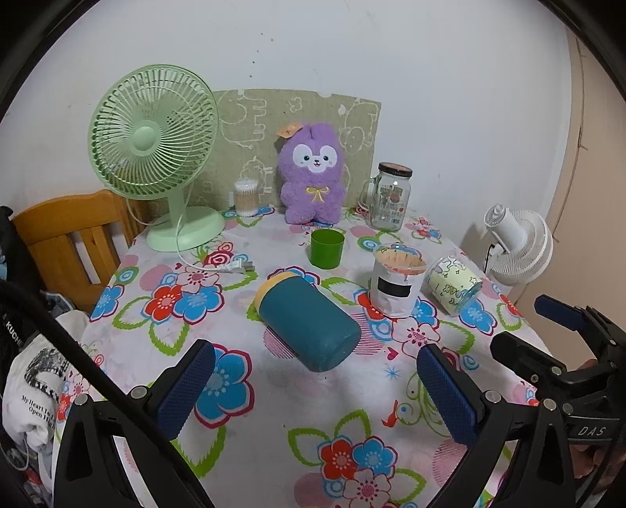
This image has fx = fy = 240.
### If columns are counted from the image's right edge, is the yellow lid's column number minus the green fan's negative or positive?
Negative.

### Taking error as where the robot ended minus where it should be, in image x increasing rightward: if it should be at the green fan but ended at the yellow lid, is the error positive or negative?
Positive.

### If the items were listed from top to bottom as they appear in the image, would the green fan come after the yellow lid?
No.

